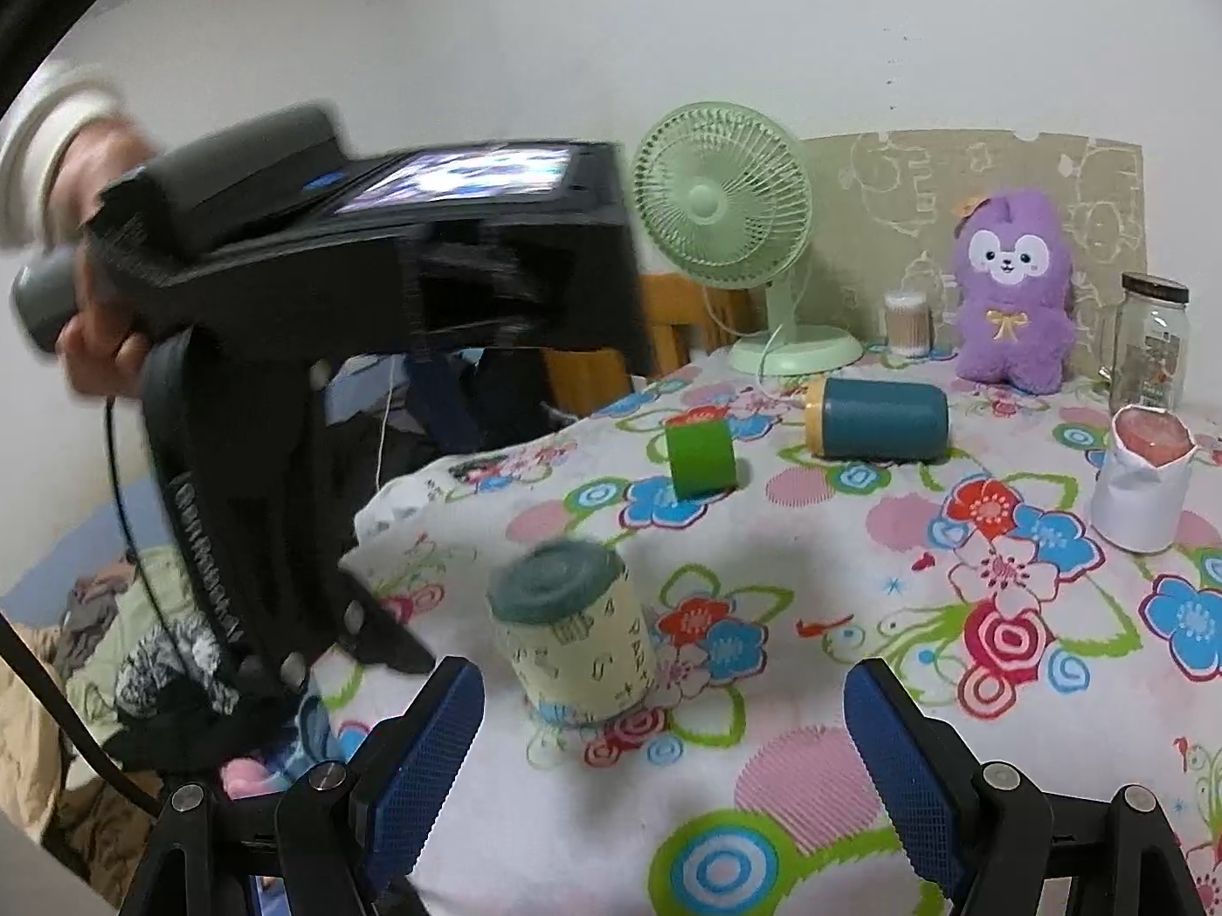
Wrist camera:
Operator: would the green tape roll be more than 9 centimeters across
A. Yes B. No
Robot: B.
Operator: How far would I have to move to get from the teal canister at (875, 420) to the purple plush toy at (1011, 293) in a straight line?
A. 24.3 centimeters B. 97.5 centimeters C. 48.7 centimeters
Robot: A.
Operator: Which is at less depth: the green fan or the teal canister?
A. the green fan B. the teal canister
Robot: B.
